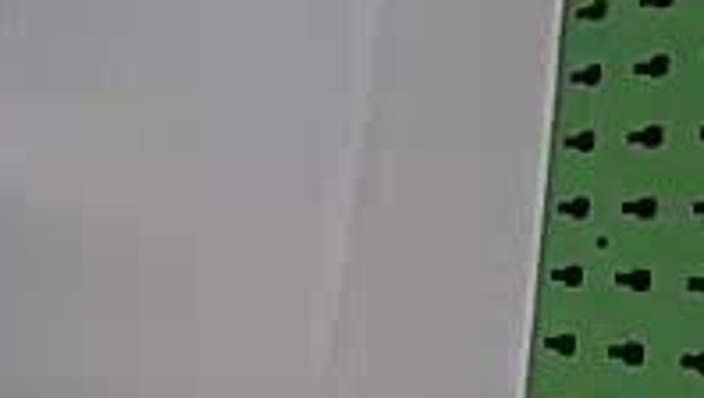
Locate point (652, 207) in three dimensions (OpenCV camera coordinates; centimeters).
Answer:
(20.5, 0.7, 53.1)

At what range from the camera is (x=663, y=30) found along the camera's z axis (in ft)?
1.773

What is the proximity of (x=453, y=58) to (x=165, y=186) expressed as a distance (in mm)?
231

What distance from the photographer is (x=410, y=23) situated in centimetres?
47.7

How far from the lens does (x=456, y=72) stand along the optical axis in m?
0.509

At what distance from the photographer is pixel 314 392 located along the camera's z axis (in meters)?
0.420

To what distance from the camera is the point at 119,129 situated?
0.340 m

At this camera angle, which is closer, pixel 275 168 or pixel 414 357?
pixel 275 168

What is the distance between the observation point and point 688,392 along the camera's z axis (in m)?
0.481

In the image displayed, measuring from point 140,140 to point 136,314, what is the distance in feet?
0.261

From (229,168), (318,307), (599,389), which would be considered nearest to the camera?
(229,168)

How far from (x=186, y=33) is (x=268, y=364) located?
171mm

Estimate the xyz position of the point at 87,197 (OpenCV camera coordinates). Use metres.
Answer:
(-0.115, -0.001, 0.330)

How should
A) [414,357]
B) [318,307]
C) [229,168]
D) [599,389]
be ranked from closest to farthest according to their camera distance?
[229,168] → [318,307] → [414,357] → [599,389]

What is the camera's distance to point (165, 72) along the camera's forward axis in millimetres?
357

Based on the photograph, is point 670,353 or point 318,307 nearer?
point 318,307

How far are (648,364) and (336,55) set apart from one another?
0.284 meters

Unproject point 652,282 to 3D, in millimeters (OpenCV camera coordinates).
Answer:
(198, 56, 510)

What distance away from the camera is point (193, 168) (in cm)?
36.8

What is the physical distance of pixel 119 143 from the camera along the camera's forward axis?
34.0 centimetres

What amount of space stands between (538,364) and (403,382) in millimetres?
137

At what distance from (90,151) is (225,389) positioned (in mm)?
135

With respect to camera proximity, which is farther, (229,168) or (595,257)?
(595,257)
